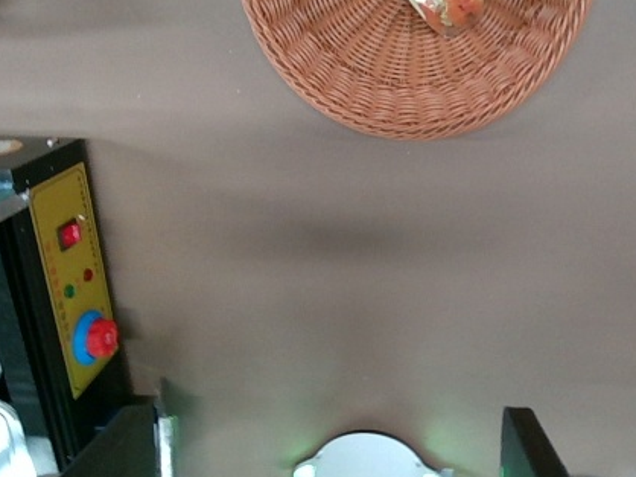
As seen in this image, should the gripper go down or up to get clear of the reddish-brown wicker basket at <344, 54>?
Down.
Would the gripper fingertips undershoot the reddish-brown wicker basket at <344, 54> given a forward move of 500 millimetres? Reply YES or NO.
NO.
